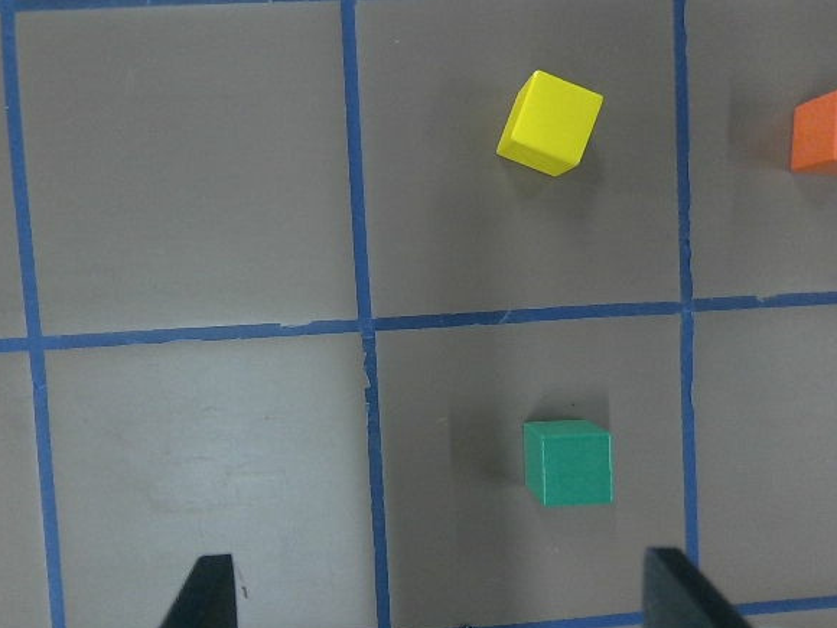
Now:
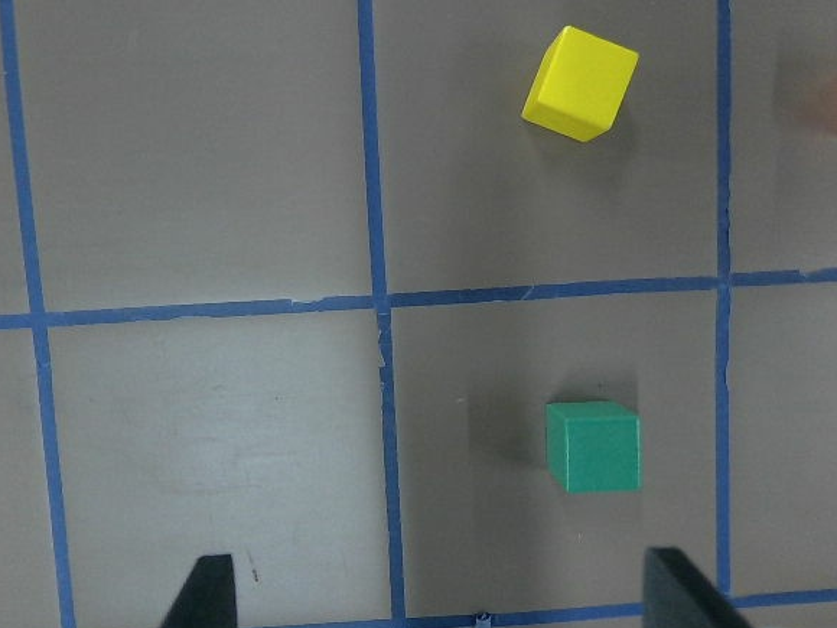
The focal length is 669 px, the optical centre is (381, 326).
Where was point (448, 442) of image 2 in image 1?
[430, 460]
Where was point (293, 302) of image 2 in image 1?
[282, 326]
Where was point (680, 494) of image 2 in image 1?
[651, 508]
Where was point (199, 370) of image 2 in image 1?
[192, 391]
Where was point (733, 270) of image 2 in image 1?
[695, 296]
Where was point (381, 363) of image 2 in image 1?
[366, 384]
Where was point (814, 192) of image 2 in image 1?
[768, 223]
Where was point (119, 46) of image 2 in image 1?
[118, 85]
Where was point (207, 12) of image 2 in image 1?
[202, 54]
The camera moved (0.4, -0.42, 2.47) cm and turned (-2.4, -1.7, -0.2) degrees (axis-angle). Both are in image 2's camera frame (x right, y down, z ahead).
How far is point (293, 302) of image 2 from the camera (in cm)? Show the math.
In image 1: (282, 326)
Lens distortion: small
Corrected for the turn = (282, 326) rotated by (2.4, 1.7, 0.2) degrees = (302, 298)
Disparity in x = 302 - 293 = 9 px, too small to triangulate
Depth by eye ≈ 46.8 cm
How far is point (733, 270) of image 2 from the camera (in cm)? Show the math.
In image 1: (695, 296)
Lens distortion: small
Corrected for the turn = (695, 296) rotated by (2.4, 1.7, 0.2) degrees = (721, 268)
Disparity in x = 721 - 733 = -12 px
Pixels from centre = 721 - 381 = 340 px
Depth = (focal length × move right - pixels from centre × move ahead) / disparity = (669 × 0.4 - 340 × 2.47) / (-12) = (267.6 - 839.8) / (-12) = -572.2 / (-12) = 47.7 cm
